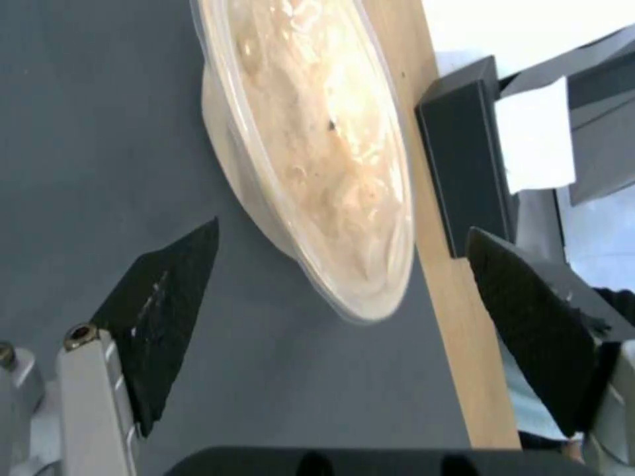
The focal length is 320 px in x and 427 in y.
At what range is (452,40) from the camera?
0.553 meters

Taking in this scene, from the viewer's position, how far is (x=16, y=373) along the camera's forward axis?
7.2 centimetres

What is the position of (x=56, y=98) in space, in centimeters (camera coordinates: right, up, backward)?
(-12.3, 5.1, -14.9)

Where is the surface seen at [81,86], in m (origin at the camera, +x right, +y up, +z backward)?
(-0.117, 0.058, -0.157)

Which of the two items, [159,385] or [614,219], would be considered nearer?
[159,385]

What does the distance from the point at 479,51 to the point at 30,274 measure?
0.619 metres

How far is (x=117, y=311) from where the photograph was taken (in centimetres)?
8.0

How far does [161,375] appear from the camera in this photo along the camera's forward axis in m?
0.088

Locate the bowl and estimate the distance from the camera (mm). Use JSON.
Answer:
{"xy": [317, 152], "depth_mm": 247}

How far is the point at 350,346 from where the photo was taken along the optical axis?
0.998 ft

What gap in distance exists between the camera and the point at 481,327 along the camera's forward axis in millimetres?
631

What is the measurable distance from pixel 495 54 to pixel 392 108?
39.4 cm

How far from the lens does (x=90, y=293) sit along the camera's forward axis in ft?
0.505

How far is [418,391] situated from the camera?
1.305 ft

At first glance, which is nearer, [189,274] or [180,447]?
[189,274]

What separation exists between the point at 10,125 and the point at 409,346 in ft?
1.237

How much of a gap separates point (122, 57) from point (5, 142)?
63 mm

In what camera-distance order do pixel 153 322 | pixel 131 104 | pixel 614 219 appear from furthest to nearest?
1. pixel 614 219
2. pixel 131 104
3. pixel 153 322
